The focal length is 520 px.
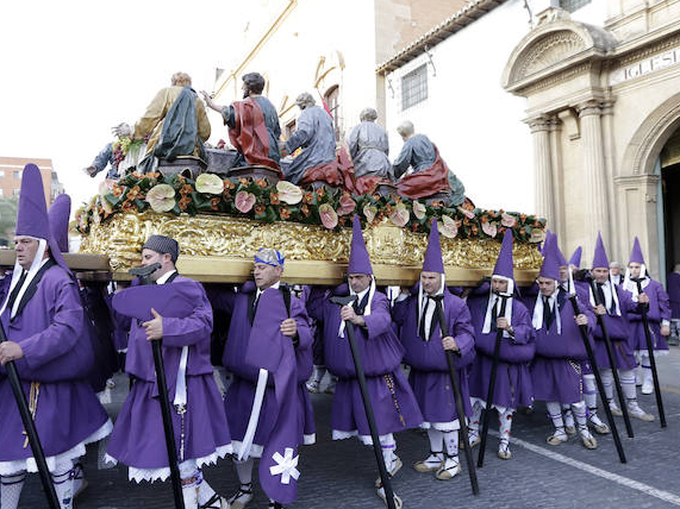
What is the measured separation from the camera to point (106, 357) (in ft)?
14.7

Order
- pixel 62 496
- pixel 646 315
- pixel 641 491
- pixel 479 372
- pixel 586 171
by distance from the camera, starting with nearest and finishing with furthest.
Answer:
pixel 62 496 < pixel 641 491 < pixel 479 372 < pixel 646 315 < pixel 586 171

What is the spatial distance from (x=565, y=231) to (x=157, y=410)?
11.4 m

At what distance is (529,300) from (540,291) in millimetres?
387

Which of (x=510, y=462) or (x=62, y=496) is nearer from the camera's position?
(x=62, y=496)

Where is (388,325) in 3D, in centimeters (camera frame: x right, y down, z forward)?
(37, 57, 433)

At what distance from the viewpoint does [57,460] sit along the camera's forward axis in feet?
9.91

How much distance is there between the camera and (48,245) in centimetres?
320

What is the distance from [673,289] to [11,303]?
1450 centimetres

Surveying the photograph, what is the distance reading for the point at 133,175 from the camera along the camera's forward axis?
379cm

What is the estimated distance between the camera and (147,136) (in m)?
4.69

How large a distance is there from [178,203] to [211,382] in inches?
54.9

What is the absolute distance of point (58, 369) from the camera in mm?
3023

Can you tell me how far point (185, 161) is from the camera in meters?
4.43

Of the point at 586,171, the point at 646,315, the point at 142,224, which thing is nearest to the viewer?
the point at 142,224

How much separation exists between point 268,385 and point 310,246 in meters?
1.40

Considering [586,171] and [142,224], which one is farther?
[586,171]

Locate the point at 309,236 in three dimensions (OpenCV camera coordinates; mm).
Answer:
(-296, -168, 4722)

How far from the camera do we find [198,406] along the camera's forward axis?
332cm

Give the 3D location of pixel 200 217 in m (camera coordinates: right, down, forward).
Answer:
(-1.13, -0.30, 4.10)

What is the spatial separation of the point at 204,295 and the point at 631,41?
36.9 ft

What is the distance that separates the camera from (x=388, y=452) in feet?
14.6

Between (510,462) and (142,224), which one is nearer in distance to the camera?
(142,224)
